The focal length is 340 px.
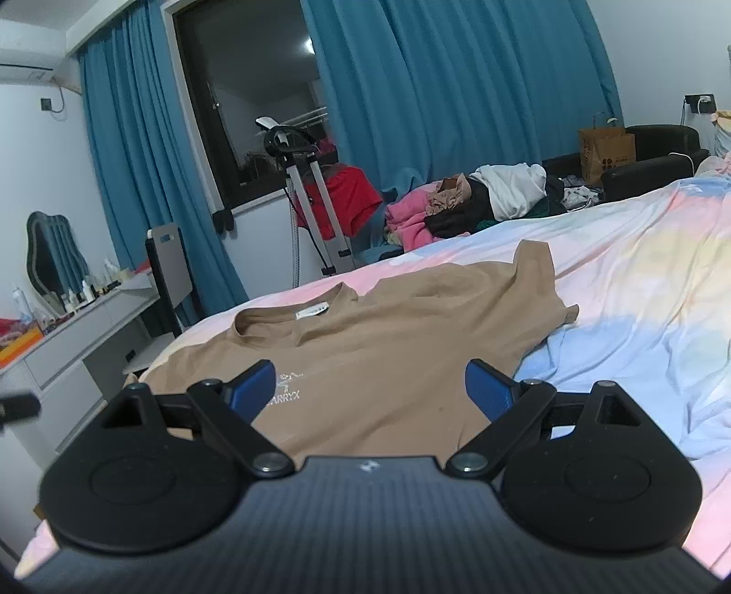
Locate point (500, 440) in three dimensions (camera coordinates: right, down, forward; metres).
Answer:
(0.028, 0.033, 0.064)

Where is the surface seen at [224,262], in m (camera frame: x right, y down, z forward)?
(-0.789, -0.120, 1.701)

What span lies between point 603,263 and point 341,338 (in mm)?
395

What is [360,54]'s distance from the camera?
4.426 feet

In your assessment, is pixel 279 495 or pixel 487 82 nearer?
pixel 279 495

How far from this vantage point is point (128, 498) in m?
0.038

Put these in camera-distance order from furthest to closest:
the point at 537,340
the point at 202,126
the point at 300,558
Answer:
the point at 202,126 → the point at 537,340 → the point at 300,558

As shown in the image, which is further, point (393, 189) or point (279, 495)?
point (393, 189)

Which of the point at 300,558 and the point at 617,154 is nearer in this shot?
the point at 300,558

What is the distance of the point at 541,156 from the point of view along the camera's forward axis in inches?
58.79

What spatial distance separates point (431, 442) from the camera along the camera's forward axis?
0.845 ft

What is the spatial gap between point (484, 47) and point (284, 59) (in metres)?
1.068

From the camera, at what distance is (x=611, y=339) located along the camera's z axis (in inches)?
11.68

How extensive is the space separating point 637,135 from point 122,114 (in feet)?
8.994

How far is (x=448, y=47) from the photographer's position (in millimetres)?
1340

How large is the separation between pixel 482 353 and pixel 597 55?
6.507 feet

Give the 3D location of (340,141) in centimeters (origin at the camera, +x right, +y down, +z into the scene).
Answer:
(-14.6, -65.9, 147.6)

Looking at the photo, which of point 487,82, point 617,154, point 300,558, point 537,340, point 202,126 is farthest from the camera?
point 202,126

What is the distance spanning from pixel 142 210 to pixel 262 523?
6.865 feet

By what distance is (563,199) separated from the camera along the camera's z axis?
1.126 metres

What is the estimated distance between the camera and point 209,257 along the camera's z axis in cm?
165.1

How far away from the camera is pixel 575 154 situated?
145.8 cm

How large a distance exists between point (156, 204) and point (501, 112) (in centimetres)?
189.6
